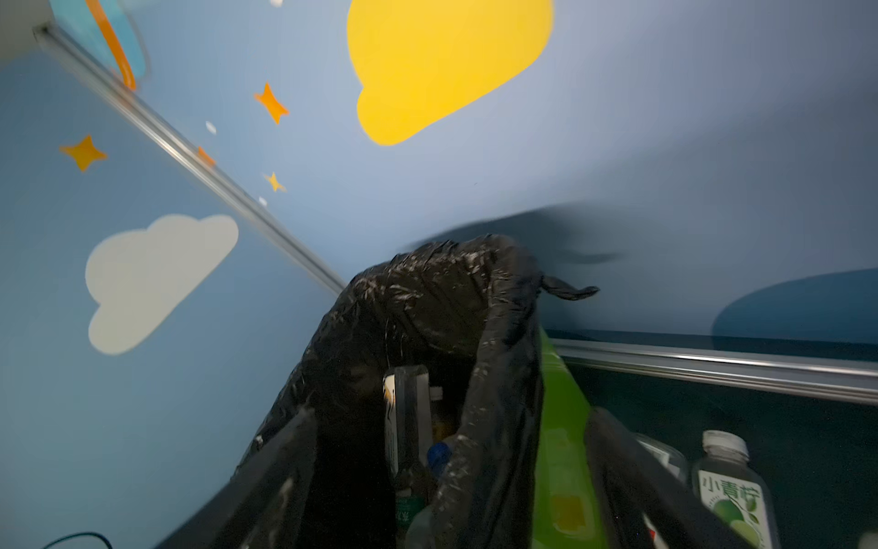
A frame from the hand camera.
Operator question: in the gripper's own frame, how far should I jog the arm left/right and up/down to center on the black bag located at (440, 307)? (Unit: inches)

0.1 inches right; 6.7 inches down

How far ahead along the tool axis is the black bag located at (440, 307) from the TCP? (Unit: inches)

11.5 inches

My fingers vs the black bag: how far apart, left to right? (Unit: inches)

0.1 inches right

